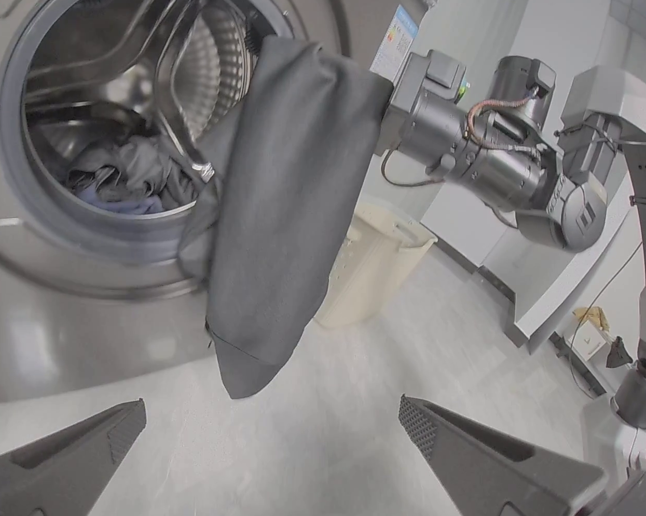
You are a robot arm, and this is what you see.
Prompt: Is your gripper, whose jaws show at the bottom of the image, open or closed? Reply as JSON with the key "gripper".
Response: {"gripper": "open"}

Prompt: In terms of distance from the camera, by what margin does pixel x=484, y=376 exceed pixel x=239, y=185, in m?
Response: Pixel x=484, y=376 is farther by 0.859 m.

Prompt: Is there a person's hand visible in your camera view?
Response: No, none is visible.

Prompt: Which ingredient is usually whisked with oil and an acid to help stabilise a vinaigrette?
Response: Mustard

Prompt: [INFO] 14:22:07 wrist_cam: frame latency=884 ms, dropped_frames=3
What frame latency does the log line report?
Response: The log line reports a frame latency of 884 ms.

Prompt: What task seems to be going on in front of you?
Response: Laundry is being loaded into or taken out of a washing machine.

